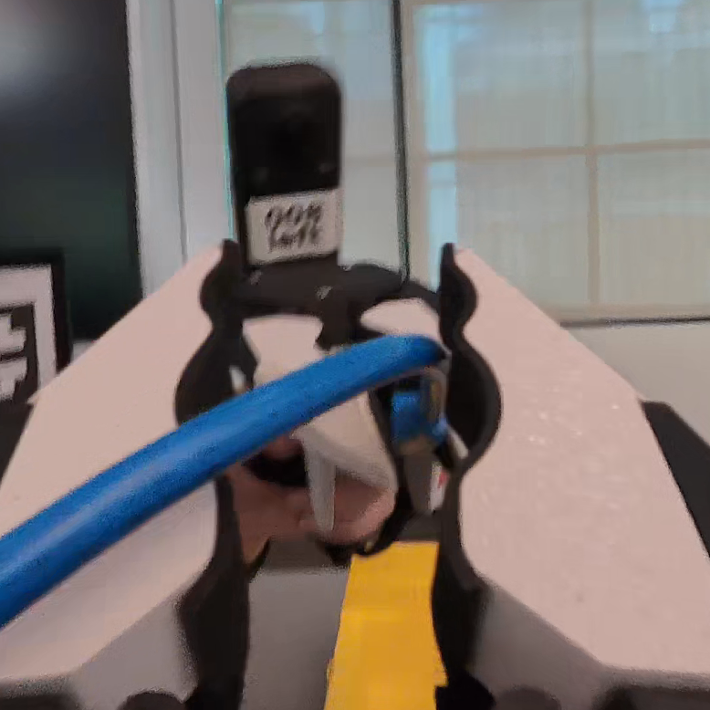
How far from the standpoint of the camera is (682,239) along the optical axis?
2.92 m

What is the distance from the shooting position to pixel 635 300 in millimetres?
2954

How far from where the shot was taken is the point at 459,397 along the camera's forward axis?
4.24 inches

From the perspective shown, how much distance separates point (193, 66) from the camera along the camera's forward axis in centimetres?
286.1

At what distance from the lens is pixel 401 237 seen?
2.98 m

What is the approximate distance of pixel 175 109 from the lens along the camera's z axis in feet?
9.41
